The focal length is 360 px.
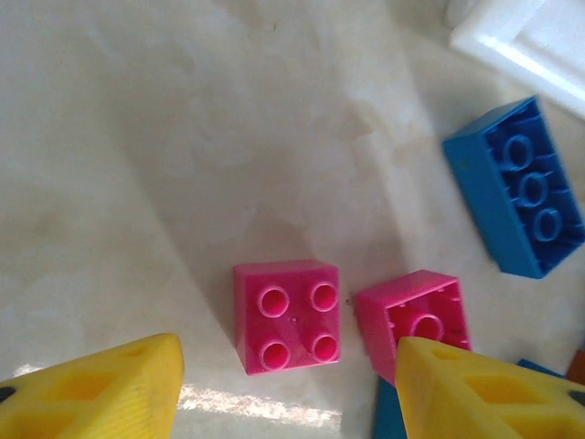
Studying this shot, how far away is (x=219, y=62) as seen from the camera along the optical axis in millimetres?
122

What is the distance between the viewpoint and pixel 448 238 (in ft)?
0.500

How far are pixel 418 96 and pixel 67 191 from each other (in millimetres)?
133

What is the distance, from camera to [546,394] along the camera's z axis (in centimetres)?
6.3

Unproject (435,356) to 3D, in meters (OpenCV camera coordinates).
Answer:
(0.033, 0.029, 0.079)

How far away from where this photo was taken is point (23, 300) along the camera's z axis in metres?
0.107

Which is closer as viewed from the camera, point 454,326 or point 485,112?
point 454,326

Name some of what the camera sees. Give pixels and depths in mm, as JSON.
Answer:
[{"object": "long blue brick", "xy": [516, 187], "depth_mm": 137}]

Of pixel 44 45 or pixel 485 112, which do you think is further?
pixel 485 112

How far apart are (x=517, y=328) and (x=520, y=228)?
61mm

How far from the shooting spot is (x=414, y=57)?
0.144 metres

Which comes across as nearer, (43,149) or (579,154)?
(43,149)

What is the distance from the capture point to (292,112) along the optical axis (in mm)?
130

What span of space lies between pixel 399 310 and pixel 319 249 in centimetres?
3.6

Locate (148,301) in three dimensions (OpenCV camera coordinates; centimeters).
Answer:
(-4.5, 2.6, 11.7)

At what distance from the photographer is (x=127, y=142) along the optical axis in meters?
0.114

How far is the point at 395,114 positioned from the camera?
0.143 meters
